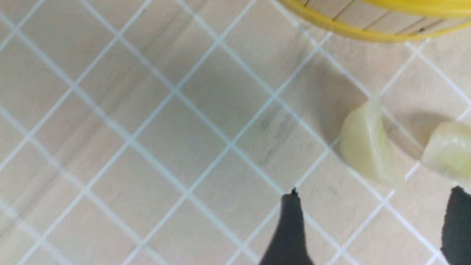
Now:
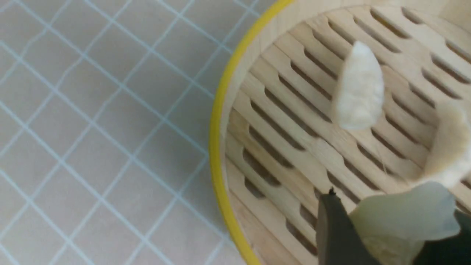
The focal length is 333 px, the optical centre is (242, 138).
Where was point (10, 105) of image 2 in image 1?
out of view
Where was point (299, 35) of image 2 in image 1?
out of view
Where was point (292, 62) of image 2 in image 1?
out of view
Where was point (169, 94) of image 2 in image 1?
out of view
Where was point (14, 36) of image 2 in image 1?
out of view
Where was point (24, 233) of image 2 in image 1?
out of view
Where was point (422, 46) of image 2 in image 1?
out of view
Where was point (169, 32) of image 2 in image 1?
out of view
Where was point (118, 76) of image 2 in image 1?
out of view
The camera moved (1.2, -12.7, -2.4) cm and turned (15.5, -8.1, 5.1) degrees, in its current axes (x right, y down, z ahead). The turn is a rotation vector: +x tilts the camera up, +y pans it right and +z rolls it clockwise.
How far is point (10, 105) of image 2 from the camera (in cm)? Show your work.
Match in image 1: out of view, so can't triangulate
Depth by eye ~ 29.9 cm
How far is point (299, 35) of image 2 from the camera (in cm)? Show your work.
Match in image 1: out of view, so can't triangulate
Depth by eye ~ 25.1 cm
